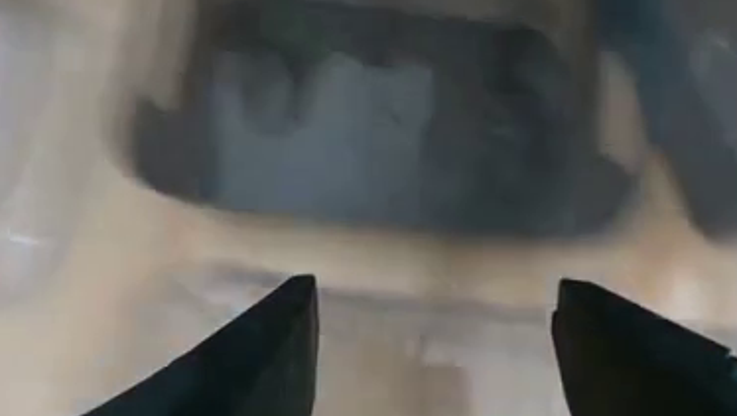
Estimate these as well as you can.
Along the viewing direction, how far away is the smoky grey basket at (x=379, y=66), in centimetres? 33.1 cm from the camera.
farther from camera: the spot at (x=574, y=318) than the spot at (x=255, y=107)? Yes or no? No
Checking: how far is the spot at (x=0, y=204) from my camera right now, in centimetres? Close to 31.1 cm.
20 cm: is the spot at (x=600, y=133) farther than that from the camera? Yes or no? Yes
